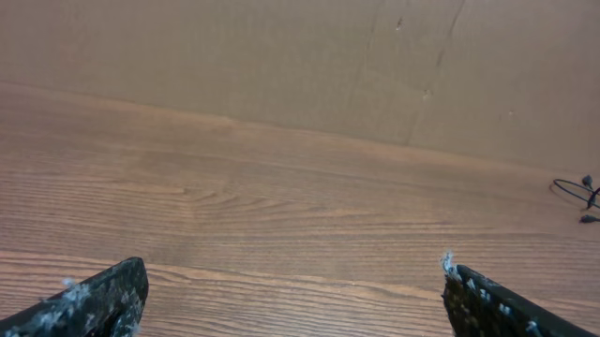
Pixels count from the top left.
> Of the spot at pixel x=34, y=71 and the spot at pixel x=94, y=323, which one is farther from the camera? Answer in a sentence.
As for the spot at pixel x=94, y=323 and the spot at pixel x=34, y=71, the farther away is the spot at pixel x=34, y=71.
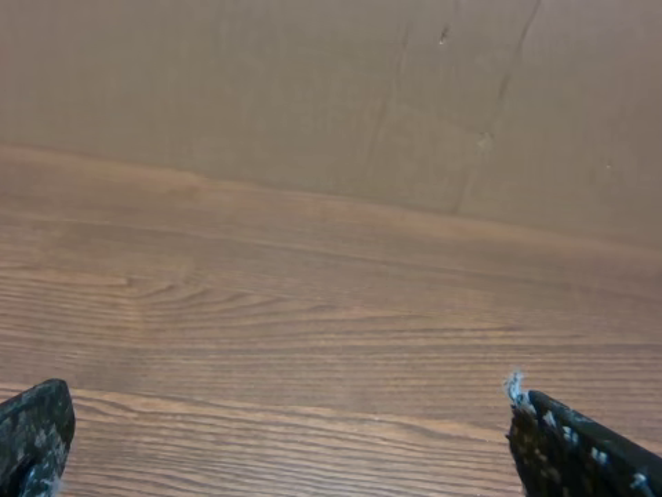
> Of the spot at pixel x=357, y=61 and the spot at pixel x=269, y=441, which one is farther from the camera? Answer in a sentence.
As for the spot at pixel x=269, y=441 and the spot at pixel x=357, y=61, the farther away is the spot at pixel x=357, y=61.
